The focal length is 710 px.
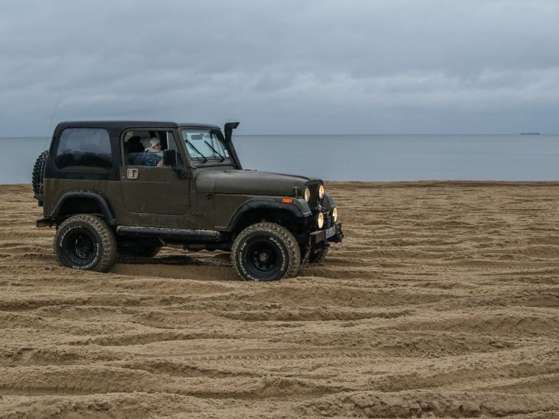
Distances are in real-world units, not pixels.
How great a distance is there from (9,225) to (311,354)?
8.18m

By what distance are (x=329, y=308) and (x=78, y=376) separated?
8.32ft

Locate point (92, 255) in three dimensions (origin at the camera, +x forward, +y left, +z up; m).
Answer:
(8.11, 2.14, -0.52)

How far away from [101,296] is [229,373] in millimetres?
2463

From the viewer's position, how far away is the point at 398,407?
13.7 feet

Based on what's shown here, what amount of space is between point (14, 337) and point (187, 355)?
1469mm

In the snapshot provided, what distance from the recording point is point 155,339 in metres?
5.58

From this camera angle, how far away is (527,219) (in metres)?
12.4

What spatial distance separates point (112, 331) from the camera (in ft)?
18.8

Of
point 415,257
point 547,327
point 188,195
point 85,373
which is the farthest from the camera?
point 415,257

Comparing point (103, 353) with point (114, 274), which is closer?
point (103, 353)

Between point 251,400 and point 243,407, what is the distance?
15 centimetres

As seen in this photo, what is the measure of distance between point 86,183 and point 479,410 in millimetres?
5407

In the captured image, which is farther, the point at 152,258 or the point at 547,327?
the point at 152,258

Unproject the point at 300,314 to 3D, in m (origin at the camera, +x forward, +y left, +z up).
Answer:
(6.31, -0.19, -0.94)

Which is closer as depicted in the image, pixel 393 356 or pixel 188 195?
pixel 393 356

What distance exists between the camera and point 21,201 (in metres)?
16.4

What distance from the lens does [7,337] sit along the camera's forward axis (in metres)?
5.57

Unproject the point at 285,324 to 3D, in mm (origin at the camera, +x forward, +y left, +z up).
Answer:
(6022, -54, -983)

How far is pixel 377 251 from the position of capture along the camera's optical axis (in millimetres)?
9366

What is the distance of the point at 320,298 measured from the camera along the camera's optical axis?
269 inches

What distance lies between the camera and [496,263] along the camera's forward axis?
8537 mm

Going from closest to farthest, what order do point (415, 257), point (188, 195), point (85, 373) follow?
point (85, 373) < point (188, 195) < point (415, 257)
